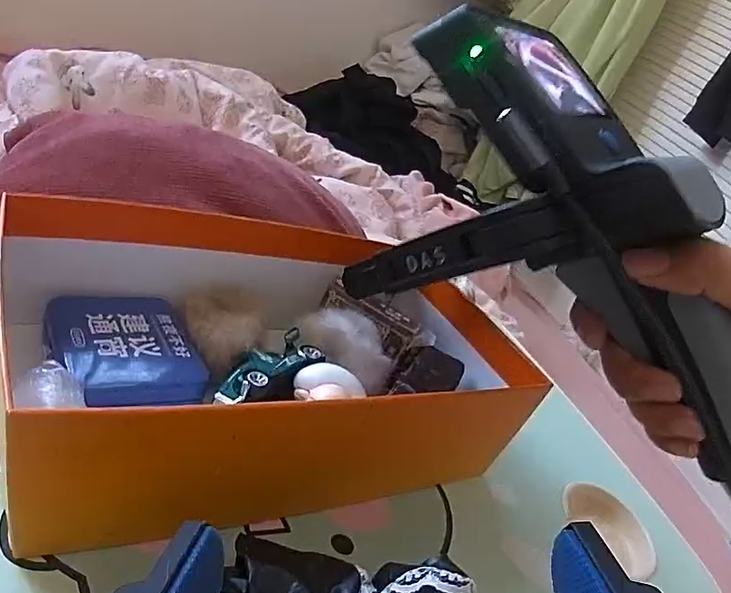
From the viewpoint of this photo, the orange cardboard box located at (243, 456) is 0.168 m away.
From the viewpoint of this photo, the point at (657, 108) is 1.091 m away.
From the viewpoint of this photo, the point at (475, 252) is 0.189 m away.
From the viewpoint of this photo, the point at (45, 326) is 0.210 m away.
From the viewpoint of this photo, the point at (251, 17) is 1.248 m away.
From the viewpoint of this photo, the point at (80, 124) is 0.382 m away.
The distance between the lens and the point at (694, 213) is 0.143 m.
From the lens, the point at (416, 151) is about 1.262 m away.
